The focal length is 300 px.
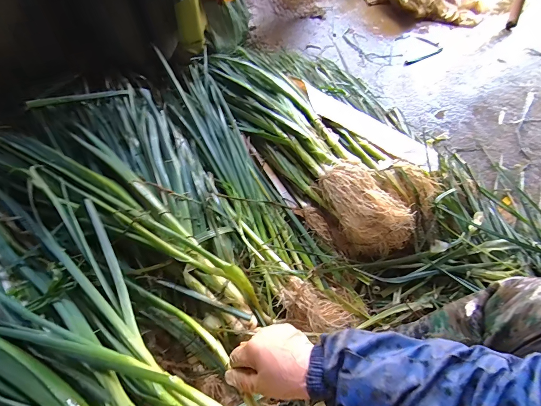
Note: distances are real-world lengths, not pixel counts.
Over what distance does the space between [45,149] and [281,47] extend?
3.785 ft

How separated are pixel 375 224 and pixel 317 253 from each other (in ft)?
0.453

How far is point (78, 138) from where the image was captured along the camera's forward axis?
0.614 m

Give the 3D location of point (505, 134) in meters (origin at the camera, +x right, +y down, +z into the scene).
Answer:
(0.927, -0.271, 1.177)

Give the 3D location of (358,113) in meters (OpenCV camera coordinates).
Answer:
(0.284, -0.287, 0.969)

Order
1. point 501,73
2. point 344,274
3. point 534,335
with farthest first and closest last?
point 501,73, point 344,274, point 534,335

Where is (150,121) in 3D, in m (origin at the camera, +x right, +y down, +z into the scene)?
(-0.257, -0.174, 0.653)

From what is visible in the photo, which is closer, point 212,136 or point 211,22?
point 212,136

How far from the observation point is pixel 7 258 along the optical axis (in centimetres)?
49.6

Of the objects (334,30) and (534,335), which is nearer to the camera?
(534,335)

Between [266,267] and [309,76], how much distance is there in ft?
2.908

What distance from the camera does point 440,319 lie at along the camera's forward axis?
482 mm

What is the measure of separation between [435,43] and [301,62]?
0.833 metres

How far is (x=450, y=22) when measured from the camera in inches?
65.31

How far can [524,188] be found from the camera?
101.6 centimetres

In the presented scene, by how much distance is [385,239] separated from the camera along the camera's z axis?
653 mm

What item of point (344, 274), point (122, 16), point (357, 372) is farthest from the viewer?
point (122, 16)

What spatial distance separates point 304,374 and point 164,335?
25.6 centimetres

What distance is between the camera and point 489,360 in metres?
0.278

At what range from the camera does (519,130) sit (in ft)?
3.905

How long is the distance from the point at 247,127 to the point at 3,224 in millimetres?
537

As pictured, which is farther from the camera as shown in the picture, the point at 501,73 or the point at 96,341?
the point at 501,73

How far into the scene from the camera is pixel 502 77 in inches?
54.84
